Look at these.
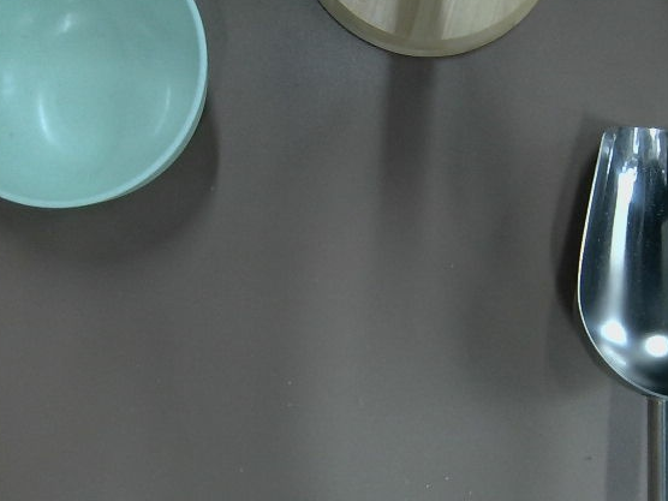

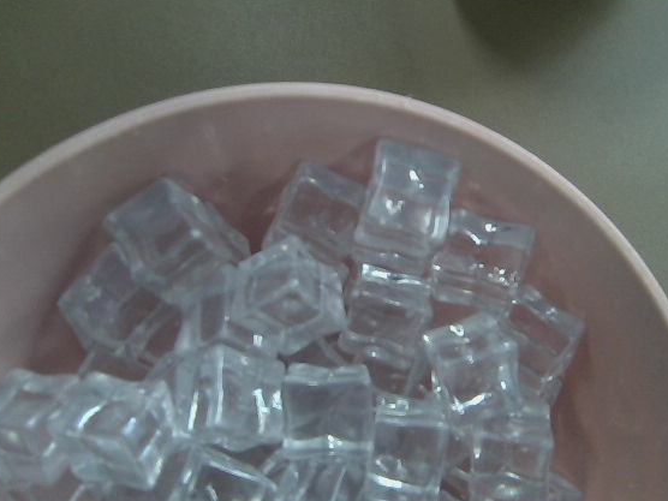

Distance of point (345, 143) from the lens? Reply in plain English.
Depth: 14.2 centimetres.
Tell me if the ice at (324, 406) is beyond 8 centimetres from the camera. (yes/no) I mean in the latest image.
yes
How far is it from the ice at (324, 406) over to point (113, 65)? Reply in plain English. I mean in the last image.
Approximately 15.6 centimetres.
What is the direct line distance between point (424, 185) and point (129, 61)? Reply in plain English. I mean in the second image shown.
It's about 13.7 centimetres.
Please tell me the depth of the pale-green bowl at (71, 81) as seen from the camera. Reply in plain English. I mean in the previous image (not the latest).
That's 30.9 centimetres.
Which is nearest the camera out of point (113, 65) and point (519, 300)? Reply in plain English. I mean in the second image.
It's point (519, 300).
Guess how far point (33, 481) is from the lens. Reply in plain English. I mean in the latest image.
14.2 centimetres.
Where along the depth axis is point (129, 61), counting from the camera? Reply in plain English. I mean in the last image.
I'd estimate 21.8 centimetres.
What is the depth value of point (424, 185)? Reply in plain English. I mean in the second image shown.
14.8 centimetres.
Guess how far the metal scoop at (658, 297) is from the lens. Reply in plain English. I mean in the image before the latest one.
Maybe 28.7 centimetres.
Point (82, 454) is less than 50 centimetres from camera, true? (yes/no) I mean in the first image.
yes
